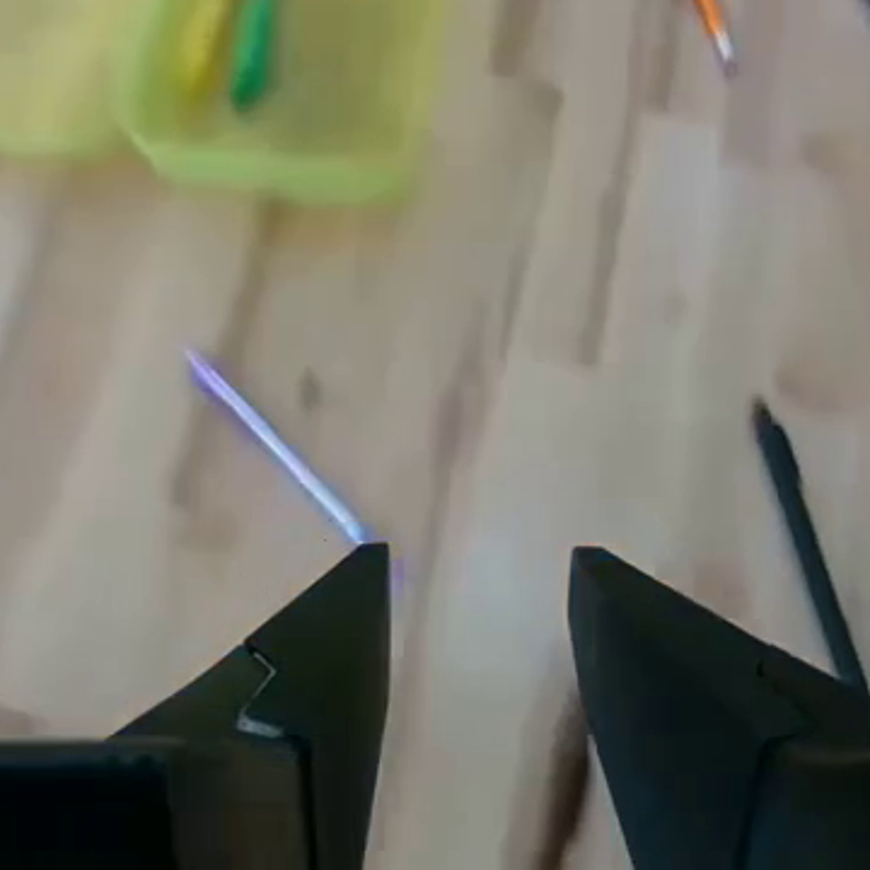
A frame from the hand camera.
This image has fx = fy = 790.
Query: From the wrist camera view, how far is the pink-purple pen at (279,448) from the fingertips?
1: 147 mm 2: 250 mm
Result: 2: 250 mm
